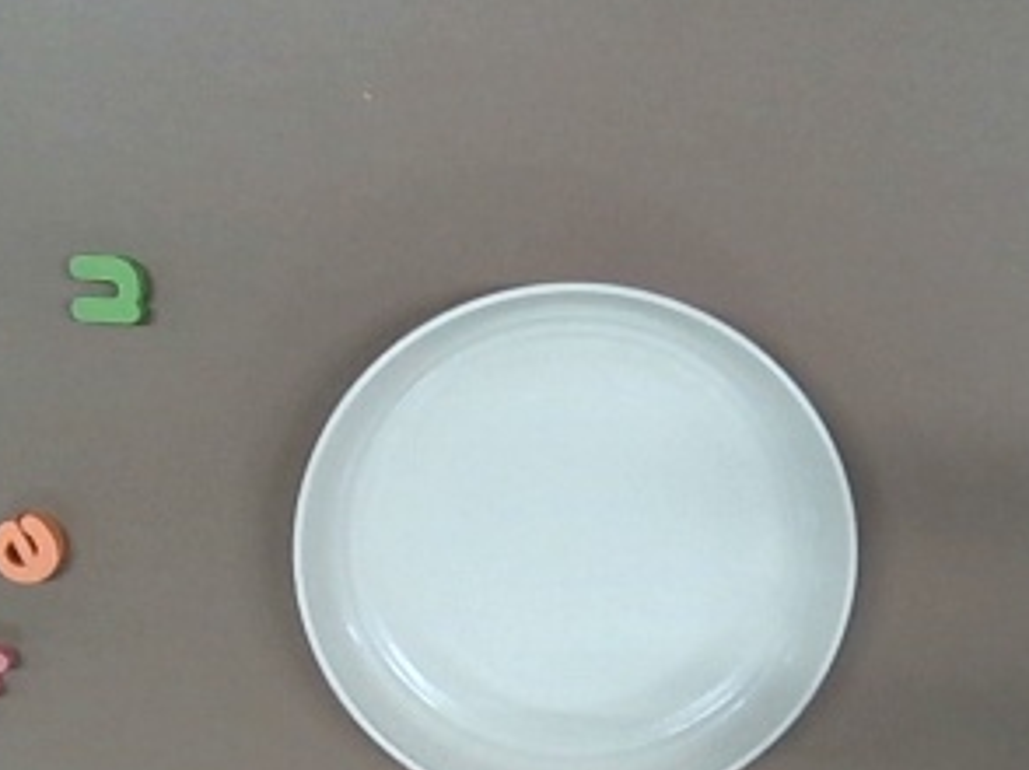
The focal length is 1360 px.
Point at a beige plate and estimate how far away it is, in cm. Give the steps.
Location: (575, 554)
Opposite edges: (292, 553), (859, 553)
Span in the image = 859 - 292 = 567 px
Real span ≈ 20.1 cm
Depth = focal length × real span / span in the image = 1360 × 20.1 / 567 = 48.2 cm
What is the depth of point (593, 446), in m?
0.484
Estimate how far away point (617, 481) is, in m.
0.488
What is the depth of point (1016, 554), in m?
0.500
